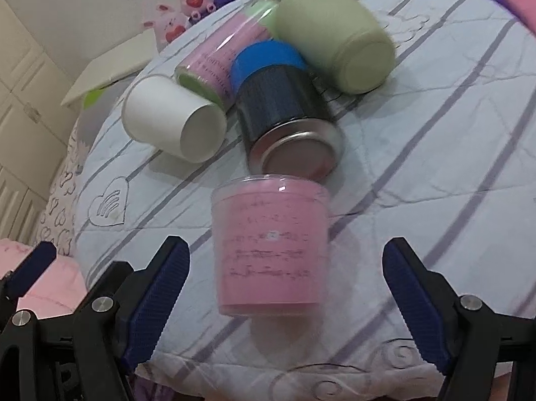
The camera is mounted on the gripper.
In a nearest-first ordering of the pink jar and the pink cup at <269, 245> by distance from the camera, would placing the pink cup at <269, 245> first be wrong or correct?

Correct

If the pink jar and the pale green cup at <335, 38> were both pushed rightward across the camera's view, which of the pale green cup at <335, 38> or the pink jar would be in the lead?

The pale green cup

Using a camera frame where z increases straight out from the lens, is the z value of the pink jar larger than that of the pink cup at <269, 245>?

Yes

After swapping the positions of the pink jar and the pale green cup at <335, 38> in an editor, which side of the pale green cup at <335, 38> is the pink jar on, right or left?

Right

